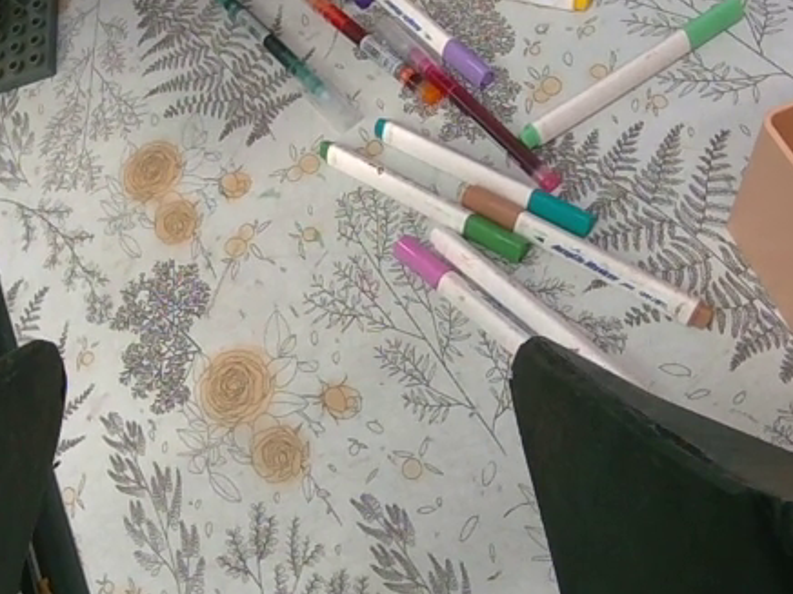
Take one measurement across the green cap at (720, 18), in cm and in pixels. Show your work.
Actual span ≈ 3.3 cm
Edge pixels: (689, 38), (744, 3)
Apparent span = √((744 - 689)² + (38 - 3)²) = 65 px
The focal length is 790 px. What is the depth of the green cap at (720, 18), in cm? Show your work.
Depth = focal length · actual span / apparent span = 790 · 3.3 / 65 = 40.1 cm
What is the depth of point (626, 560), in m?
0.099
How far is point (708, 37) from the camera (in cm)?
38.4
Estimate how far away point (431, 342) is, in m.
0.374
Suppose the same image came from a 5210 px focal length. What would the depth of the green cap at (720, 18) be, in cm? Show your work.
Depth = focal length · actual span / apparent span = 5210 · 3.3 / 65 = 264.5 cm
